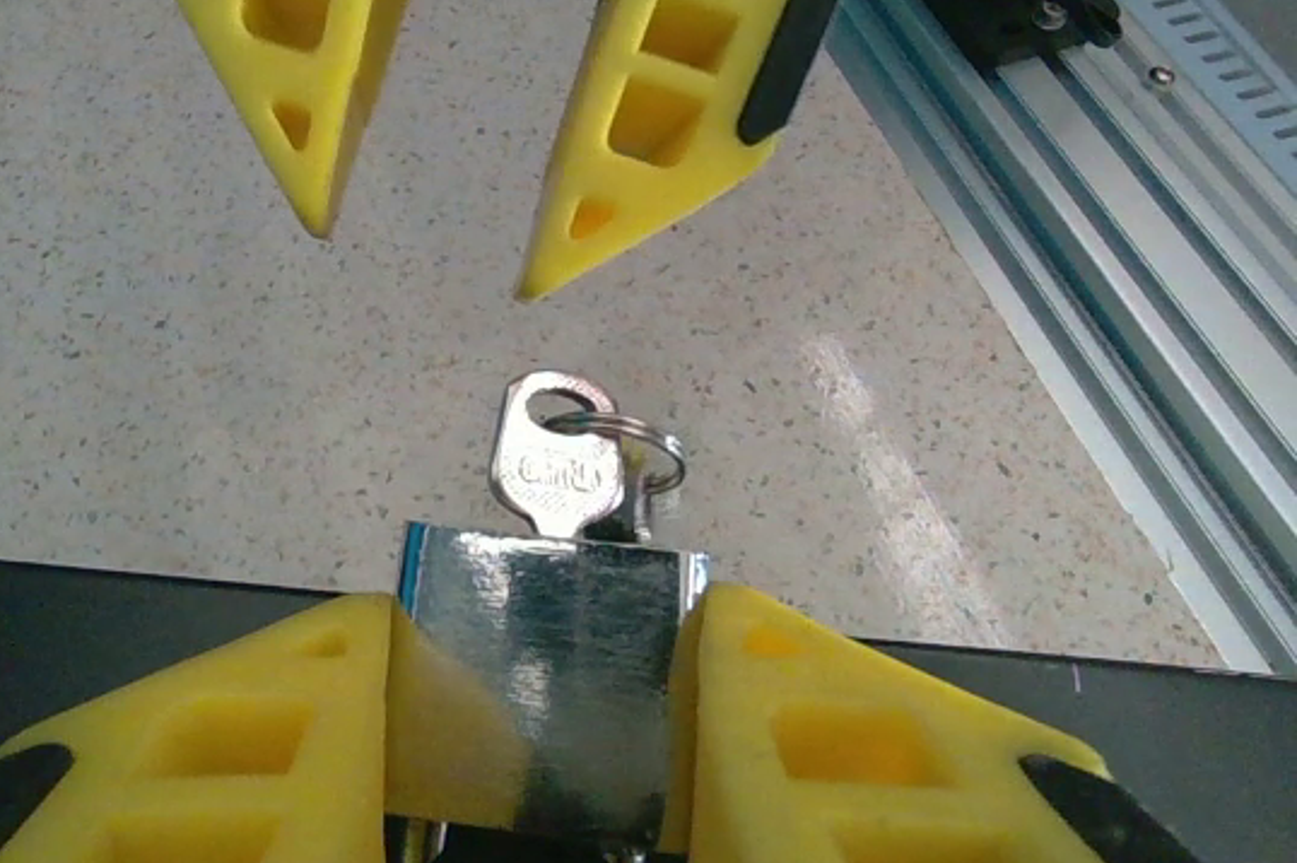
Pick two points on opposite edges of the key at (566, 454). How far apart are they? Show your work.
Real size ≈ 1.3 cm
Endpoints: (493, 454), (620, 454)
Apparent size = 620 - 493 = 127 px
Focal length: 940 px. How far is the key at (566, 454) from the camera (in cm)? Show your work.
Depth = focal length × real size / apparent size = 940 × 1.3 / 127 = 9.6 cm
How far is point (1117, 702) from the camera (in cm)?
11.1
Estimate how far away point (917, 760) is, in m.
0.07
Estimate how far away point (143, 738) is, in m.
0.07
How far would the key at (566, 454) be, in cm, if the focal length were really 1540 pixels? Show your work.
Depth = focal length × real size / apparent size = 1540 × 1.3 / 127 = 15.8 cm
